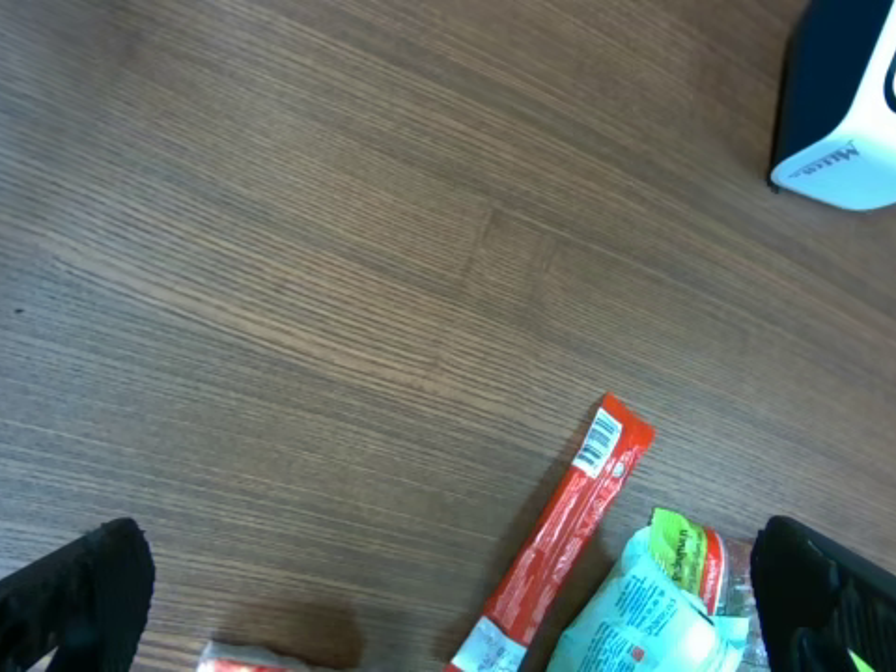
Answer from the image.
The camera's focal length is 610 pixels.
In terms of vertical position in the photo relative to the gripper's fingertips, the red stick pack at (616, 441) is further up.
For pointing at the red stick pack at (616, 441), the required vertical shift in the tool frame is down.
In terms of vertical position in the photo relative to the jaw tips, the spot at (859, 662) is further down.
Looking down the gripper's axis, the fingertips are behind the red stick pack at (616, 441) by 18.2 centimeters.
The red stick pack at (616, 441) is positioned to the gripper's right.
